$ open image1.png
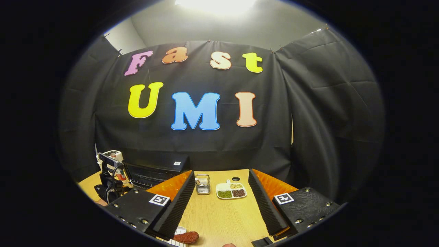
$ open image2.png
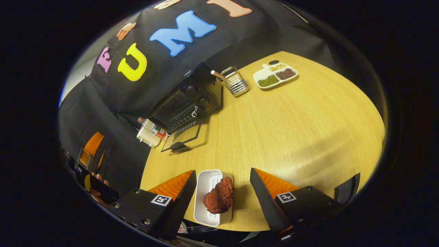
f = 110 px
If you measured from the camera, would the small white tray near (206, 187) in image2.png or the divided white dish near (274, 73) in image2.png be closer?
the small white tray
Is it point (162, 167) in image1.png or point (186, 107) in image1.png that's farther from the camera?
point (186, 107) in image1.png
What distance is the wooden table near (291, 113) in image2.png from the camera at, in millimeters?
206 mm
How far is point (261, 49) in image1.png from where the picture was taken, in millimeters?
836 mm
